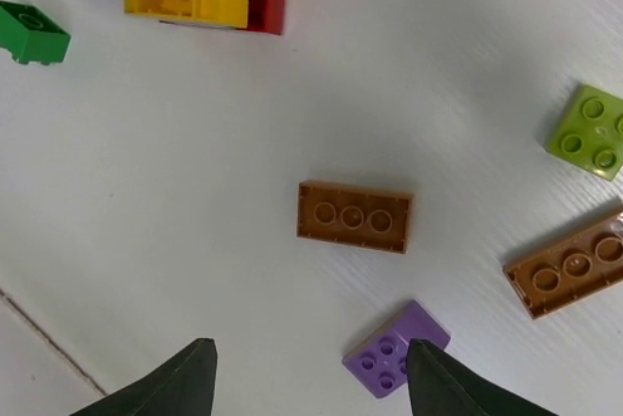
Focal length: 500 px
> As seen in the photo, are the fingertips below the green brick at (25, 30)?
Yes.
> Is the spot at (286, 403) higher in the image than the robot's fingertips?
No.
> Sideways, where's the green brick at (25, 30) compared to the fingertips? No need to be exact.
16 cm left.
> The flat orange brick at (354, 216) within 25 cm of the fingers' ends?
Yes
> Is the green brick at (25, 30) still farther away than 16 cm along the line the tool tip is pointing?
Yes
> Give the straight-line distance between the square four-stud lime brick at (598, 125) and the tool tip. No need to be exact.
About 17 cm from the square four-stud lime brick at (598, 125).
